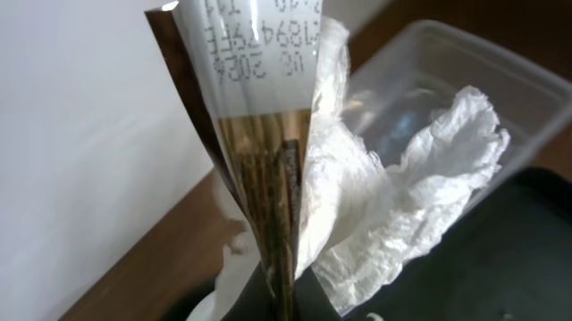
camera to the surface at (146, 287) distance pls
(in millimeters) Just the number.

467

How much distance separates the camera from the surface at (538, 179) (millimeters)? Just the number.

318

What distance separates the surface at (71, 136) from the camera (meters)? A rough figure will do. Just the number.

0.33

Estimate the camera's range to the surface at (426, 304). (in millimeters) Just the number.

322

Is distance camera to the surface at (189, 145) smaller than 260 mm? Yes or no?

no

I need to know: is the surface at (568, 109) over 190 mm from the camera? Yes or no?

yes

